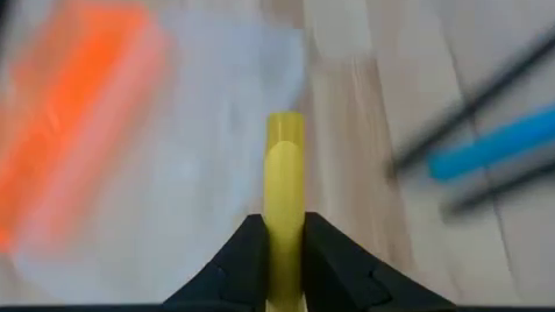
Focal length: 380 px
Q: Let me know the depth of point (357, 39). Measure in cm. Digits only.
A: 27.1
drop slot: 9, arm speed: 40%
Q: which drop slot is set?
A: The drop slot is set to 9.
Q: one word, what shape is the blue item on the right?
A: Elongated
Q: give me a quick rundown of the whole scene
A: A black gripper holds a yellow stick-like object upright in the frame over a pale wood-look surface. The background is blurry, with an orange and pink item on something whitish at the left. Two dark sticks and a blue one are at the right.
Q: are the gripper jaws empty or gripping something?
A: They're gripping a yellow stick-like object.
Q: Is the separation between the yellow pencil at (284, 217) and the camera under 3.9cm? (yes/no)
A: No.
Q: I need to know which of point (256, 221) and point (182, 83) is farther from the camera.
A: point (182, 83)
